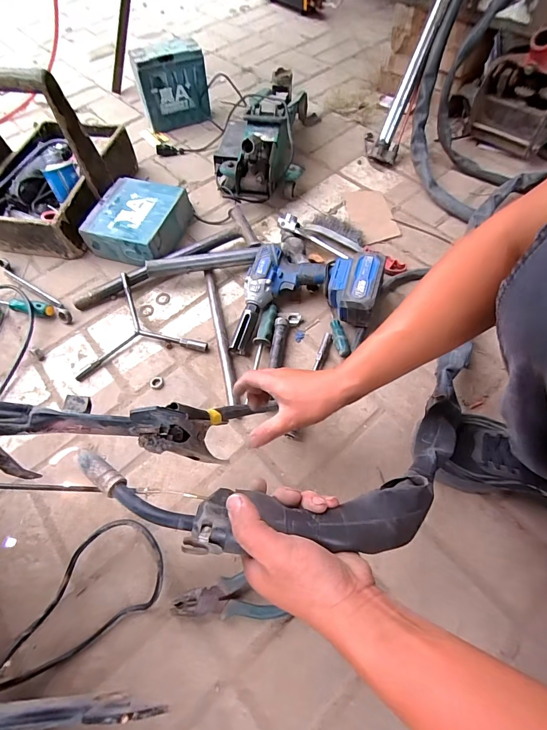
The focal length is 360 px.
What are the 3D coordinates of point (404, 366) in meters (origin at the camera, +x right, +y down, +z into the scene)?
(0.139, 0.002, 0.385)

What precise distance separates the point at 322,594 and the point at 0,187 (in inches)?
37.94

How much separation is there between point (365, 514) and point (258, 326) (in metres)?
0.42

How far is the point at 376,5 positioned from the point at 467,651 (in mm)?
2030

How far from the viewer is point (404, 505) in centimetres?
31.2

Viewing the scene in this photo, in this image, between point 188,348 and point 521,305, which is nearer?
point 521,305

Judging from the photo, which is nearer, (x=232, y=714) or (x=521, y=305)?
(x=521, y=305)

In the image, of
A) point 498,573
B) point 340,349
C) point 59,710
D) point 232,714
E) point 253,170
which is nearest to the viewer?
point 59,710

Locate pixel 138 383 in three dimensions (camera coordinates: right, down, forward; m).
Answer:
(-0.235, 0.033, 0.630)

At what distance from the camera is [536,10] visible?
0.69m

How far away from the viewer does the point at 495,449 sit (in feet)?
1.54

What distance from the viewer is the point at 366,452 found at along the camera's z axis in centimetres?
54.8

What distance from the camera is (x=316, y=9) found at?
55.29 inches

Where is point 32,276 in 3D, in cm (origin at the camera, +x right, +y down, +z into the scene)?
(-51.5, -19.0, 77.5)

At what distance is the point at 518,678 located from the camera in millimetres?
218

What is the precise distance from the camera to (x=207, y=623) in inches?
17.93

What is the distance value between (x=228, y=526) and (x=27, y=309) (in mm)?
650

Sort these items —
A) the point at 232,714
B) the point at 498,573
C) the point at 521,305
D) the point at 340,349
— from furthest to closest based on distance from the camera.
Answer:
the point at 340,349 → the point at 498,573 → the point at 232,714 → the point at 521,305

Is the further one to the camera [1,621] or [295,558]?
[1,621]

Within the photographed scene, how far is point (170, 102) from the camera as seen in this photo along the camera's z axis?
0.98 metres

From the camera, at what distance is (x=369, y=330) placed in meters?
0.63

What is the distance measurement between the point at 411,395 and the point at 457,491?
0.15 metres

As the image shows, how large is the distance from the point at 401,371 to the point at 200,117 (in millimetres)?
1030
